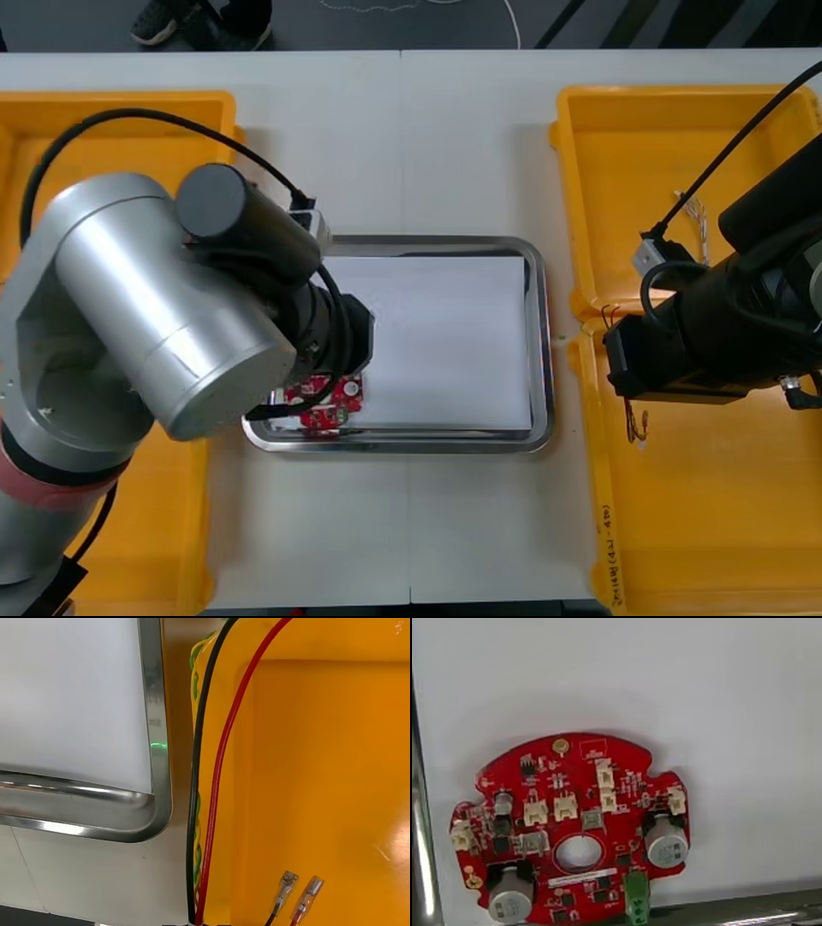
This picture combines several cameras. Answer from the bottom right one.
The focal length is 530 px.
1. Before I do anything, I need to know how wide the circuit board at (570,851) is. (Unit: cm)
9.1
